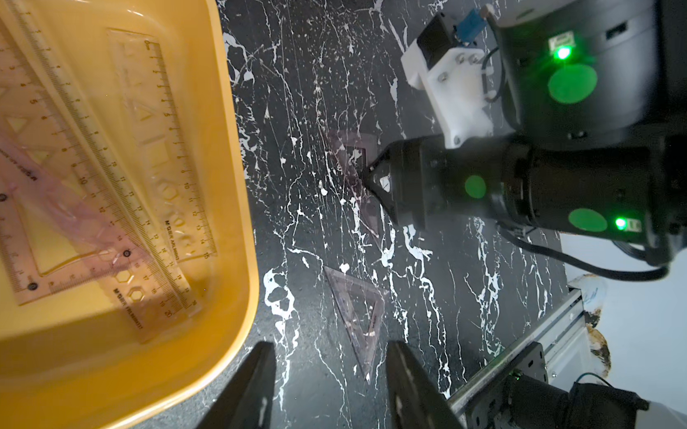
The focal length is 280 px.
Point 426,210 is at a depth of 8.2 inches.
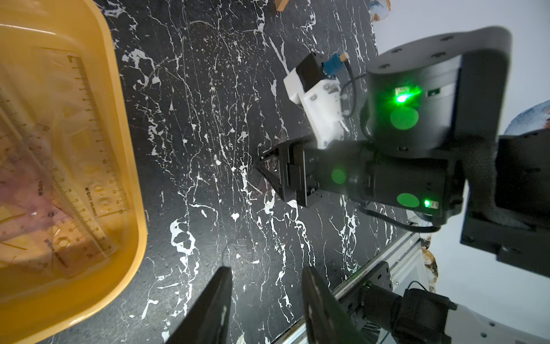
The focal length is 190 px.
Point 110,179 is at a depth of 7.6 inches.
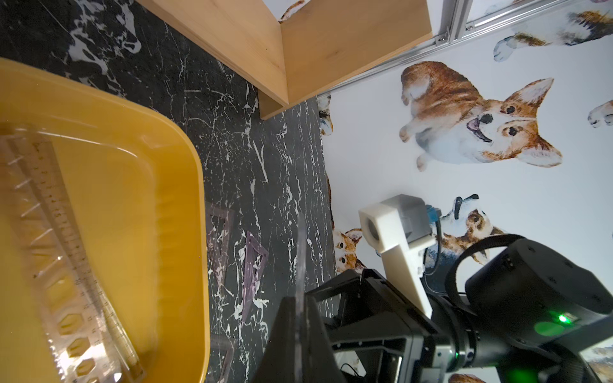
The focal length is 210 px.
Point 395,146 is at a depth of 26.4 inches.
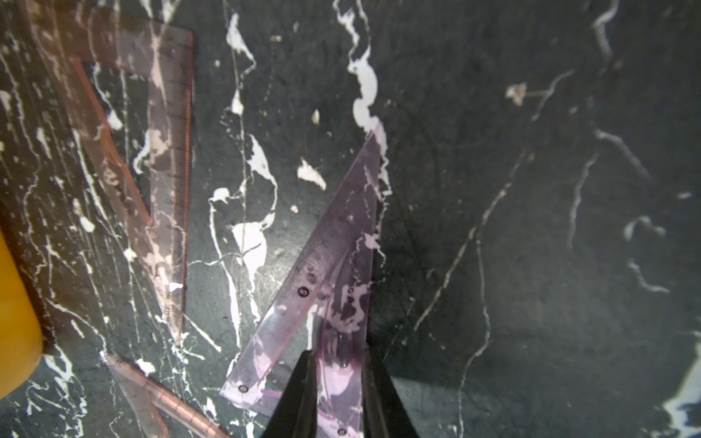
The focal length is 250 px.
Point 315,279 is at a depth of 3.3 inches.
